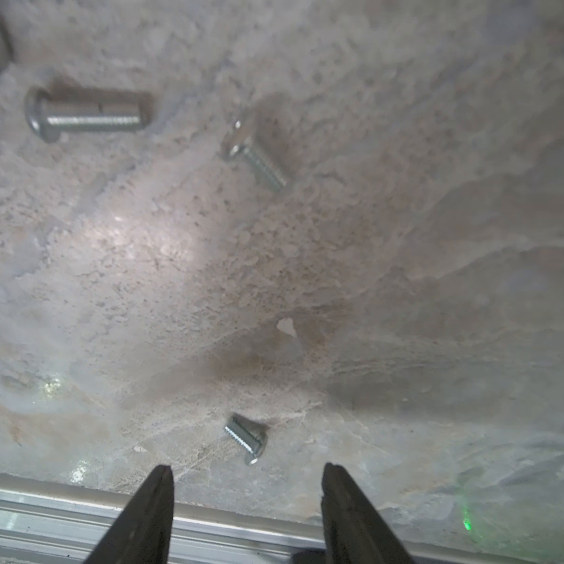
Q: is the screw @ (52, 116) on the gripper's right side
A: No.
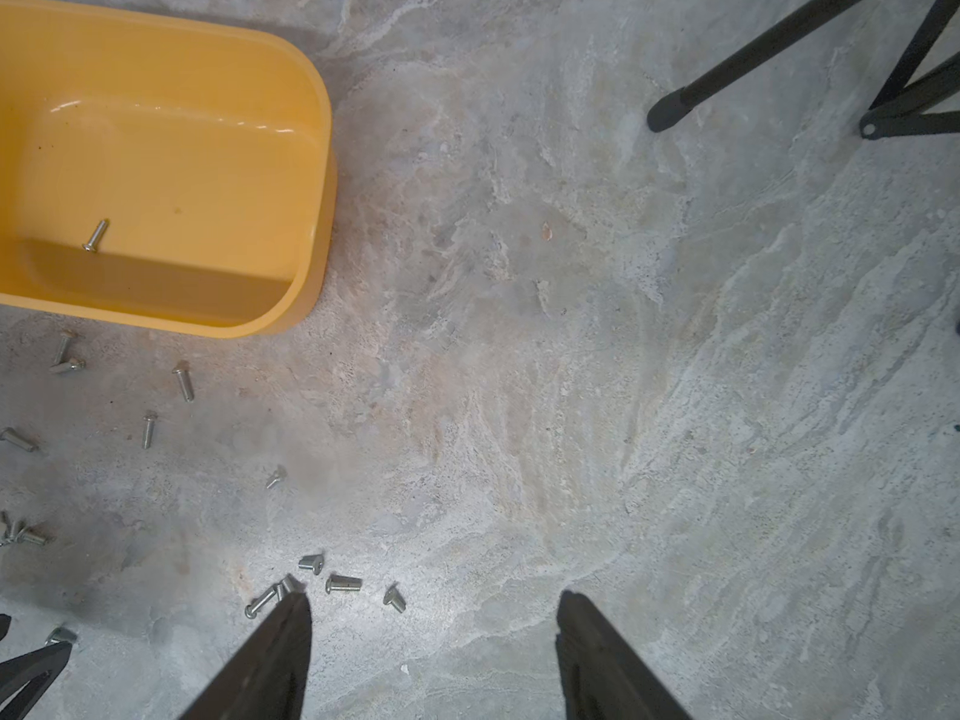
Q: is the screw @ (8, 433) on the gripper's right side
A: No.
